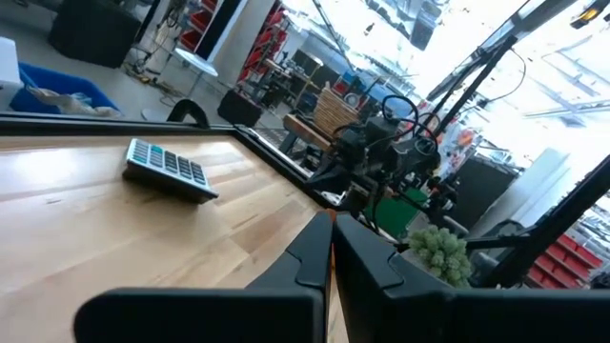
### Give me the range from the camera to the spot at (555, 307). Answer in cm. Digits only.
4

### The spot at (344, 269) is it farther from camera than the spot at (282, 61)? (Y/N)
N

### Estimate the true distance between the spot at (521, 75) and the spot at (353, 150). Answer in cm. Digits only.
470

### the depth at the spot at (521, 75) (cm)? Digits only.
414

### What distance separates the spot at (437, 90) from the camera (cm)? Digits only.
481

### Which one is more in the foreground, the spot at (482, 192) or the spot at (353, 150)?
spot at (353, 150)

